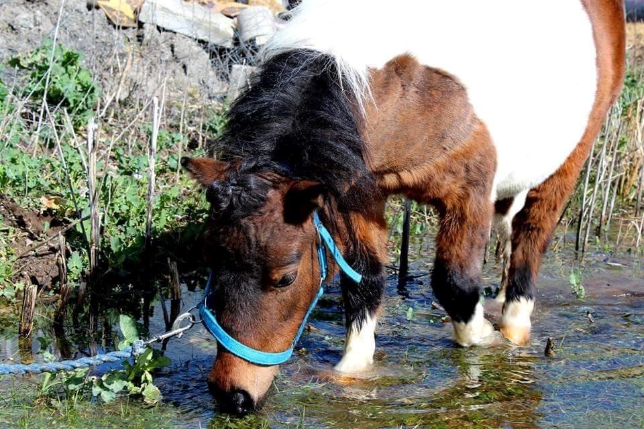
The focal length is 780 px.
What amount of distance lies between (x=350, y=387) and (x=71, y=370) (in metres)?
1.34

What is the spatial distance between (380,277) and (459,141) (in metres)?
0.91

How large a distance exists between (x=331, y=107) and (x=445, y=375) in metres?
1.60

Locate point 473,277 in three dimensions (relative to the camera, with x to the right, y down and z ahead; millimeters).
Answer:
(795, 328, 4094)

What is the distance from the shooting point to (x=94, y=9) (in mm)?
7520

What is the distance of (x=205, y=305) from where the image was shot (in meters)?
3.20

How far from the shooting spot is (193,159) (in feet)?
10.4

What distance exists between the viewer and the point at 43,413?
3330mm

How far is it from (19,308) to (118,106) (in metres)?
2.70

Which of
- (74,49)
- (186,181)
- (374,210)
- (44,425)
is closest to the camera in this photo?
(44,425)

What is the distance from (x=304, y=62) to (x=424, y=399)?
168 centimetres

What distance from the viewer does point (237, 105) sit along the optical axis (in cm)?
344

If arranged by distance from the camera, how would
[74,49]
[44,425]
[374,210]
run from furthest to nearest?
1. [74,49]
2. [374,210]
3. [44,425]

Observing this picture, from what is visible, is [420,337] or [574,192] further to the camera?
[574,192]

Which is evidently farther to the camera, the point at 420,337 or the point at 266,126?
the point at 420,337

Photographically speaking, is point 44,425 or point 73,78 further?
point 73,78

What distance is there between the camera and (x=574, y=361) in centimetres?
424

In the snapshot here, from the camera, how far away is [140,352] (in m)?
3.40

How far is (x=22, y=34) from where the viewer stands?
7.36 m

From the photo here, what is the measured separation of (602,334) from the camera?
469 cm

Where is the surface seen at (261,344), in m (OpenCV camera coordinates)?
(-0.25, 0.53, 3.18)

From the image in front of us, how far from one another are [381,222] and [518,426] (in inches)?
51.9

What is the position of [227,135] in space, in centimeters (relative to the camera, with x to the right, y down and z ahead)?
(-41, -34, 337)
